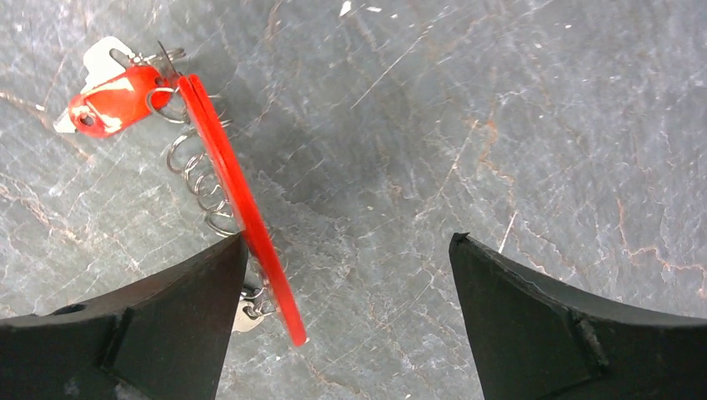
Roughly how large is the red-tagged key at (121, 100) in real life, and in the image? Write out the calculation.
Physical span: about 4.8 cm
Endpoints: (75, 125), (163, 78)
Span in pixels = sqrt((163 - 75)^2 + (125 - 78)^2) = 100 px
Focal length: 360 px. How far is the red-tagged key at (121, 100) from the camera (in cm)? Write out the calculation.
Distance = focal length * physical span / span in pixels = 360 * 4.8 / 100 = 17.3 cm
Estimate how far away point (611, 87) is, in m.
0.28
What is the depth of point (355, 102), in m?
0.22
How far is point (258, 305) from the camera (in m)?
0.23
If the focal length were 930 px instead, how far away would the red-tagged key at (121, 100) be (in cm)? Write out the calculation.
Distance = focal length * physical span / span in pixels = 930 * 4.8 / 100 = 44.6 cm
